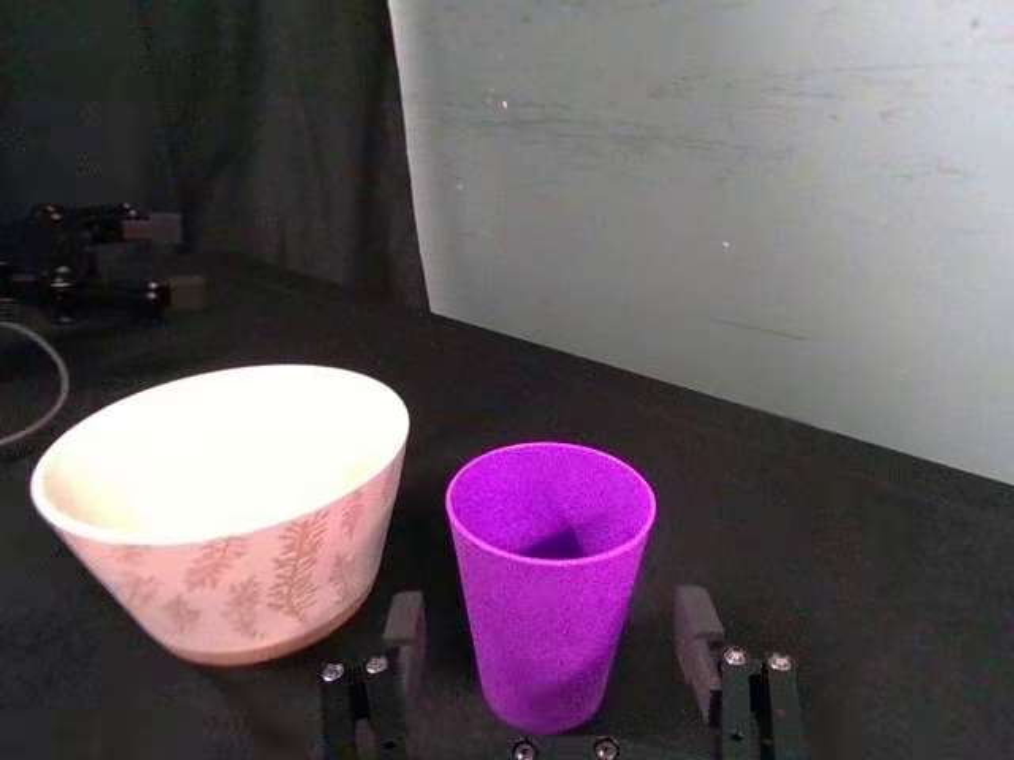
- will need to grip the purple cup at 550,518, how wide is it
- The purple cup at 550,518 is approximately 5.4 cm in width.
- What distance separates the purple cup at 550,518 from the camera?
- The distance between the lens and the purple cup at 550,518 is 23.2 cm.
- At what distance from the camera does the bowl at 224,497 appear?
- From where the picture was taken, the bowl at 224,497 is about 29.6 cm away.
